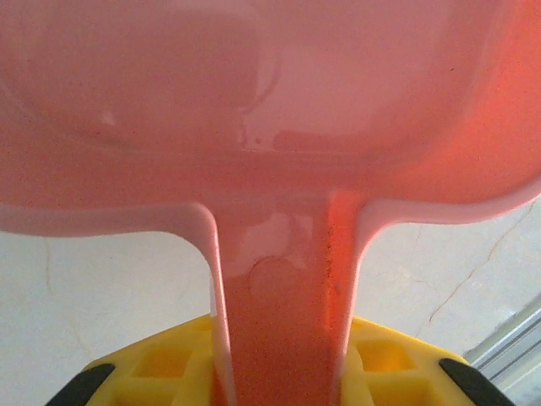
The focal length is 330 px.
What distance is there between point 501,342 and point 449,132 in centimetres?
22.4

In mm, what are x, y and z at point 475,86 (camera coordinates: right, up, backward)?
(53, 30, -85)

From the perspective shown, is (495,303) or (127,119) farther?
(495,303)

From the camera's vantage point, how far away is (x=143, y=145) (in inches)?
3.26

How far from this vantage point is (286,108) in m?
0.087

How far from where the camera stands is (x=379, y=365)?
7.3 centimetres

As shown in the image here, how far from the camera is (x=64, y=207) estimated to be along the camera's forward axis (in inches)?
2.07

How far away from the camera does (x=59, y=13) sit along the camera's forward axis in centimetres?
7.7

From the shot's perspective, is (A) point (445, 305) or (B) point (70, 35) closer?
(B) point (70, 35)

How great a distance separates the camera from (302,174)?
0.073m

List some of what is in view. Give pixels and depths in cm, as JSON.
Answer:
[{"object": "pink plastic dustpan", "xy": [270, 101], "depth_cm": 8.7}]

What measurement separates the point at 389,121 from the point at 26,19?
0.300ft

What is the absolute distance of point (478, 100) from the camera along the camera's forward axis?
8.4 centimetres

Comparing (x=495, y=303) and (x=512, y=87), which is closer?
(x=512, y=87)

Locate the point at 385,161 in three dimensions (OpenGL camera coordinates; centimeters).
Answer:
(2.9, 1.0, -8.3)

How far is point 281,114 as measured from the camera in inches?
3.43

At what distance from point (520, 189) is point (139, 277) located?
0.394ft
